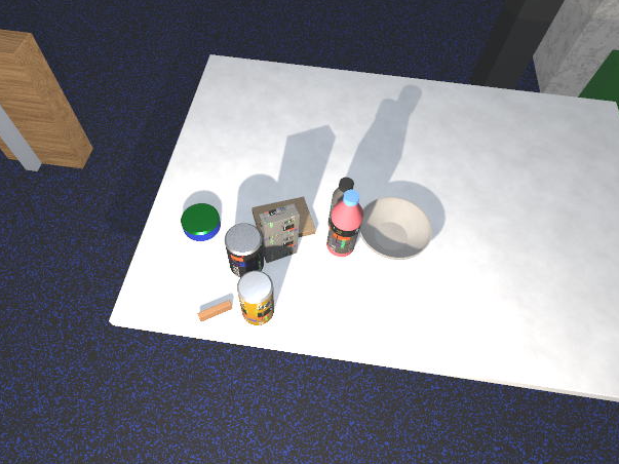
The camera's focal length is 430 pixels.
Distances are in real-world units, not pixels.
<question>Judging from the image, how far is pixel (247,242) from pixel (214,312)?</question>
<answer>15.6cm.</answer>
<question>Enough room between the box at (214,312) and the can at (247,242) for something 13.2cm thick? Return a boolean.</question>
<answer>False</answer>
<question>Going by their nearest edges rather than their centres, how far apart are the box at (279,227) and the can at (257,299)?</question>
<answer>7.8cm.</answer>
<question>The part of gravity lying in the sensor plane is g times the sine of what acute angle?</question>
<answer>32 deg.</answer>
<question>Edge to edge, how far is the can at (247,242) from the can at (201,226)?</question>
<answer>6.4cm.</answer>
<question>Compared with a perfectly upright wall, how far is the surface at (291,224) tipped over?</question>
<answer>0 deg.</answer>
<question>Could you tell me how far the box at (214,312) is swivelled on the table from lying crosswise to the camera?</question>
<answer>27 deg.</answer>
